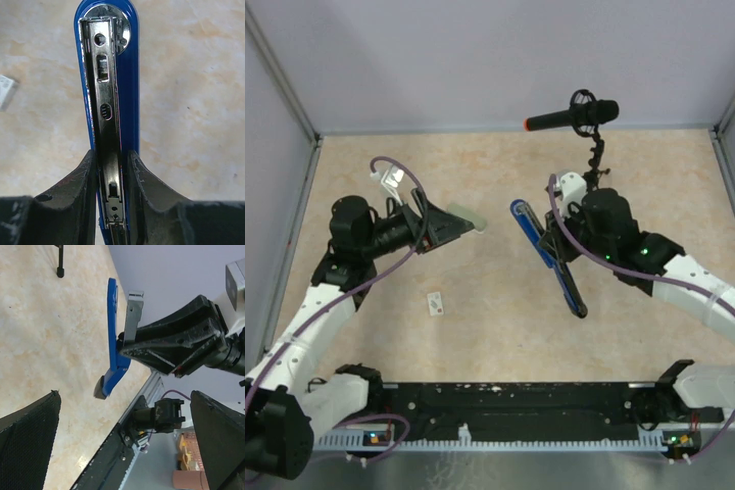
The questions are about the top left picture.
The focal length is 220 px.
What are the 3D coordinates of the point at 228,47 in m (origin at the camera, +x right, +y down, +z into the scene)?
(0.160, -0.113, 0.335)

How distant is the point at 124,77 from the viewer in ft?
0.41

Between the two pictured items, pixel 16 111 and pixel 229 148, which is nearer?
pixel 229 148

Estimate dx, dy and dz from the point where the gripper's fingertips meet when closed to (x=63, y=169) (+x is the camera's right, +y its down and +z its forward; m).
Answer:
(-0.085, 0.051, 0.190)

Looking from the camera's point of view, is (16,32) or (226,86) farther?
(16,32)

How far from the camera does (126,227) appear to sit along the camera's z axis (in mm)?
142

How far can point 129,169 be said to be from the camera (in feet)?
0.34

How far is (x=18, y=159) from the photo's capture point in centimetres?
35.1

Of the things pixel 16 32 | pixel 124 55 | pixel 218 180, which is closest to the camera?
pixel 124 55

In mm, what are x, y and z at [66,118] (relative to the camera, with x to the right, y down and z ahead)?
(-89, -7, 351)

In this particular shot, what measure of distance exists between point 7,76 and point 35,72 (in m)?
0.05

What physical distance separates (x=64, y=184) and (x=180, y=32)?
328 mm

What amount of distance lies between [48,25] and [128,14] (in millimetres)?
312

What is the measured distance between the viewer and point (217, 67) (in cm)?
33.2

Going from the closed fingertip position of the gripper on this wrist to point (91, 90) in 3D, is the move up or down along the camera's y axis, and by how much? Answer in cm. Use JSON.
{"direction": "up", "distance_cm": 3.8}

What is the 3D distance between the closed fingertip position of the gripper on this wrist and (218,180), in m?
0.22

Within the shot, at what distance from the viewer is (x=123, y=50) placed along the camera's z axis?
121mm

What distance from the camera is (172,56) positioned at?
13.53 inches

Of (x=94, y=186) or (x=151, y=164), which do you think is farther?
(x=151, y=164)

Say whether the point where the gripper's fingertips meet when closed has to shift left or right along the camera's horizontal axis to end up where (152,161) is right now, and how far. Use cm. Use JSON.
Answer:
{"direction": "right", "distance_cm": 5.0}

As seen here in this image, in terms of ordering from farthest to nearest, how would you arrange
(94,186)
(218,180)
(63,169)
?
(63,169), (218,180), (94,186)

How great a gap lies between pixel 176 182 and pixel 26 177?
22.9 cm

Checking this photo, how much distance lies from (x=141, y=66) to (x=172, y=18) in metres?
0.09

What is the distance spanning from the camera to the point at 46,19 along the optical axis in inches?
15.10

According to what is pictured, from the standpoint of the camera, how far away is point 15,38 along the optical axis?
386mm

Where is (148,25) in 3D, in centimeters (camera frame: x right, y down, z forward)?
(4.2, -15.7, 35.7)
